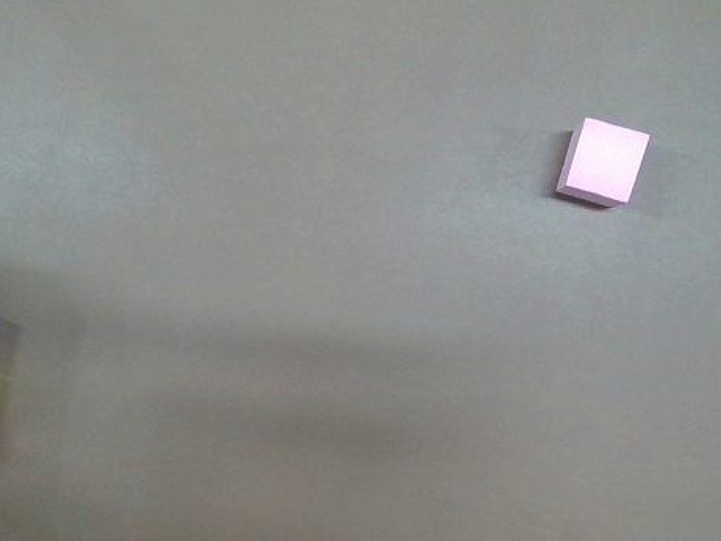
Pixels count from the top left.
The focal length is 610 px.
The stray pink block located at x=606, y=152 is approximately 0.065 m in width.
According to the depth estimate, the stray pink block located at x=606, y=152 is 0.544 m from the camera.
